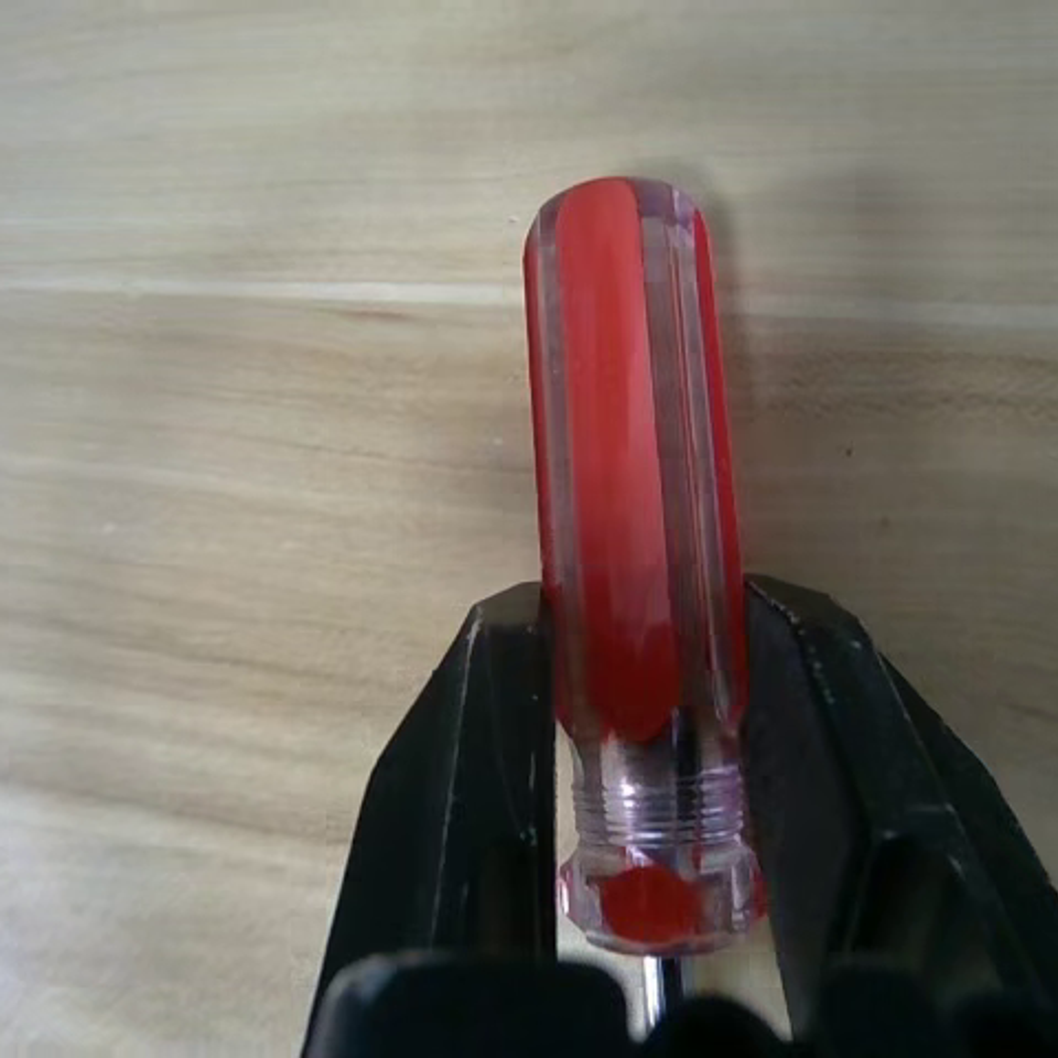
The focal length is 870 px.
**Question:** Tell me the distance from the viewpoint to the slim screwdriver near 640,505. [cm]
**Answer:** 9.6

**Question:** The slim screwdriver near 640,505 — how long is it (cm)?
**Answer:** 8.9

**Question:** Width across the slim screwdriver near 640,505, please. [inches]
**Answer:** 0.9

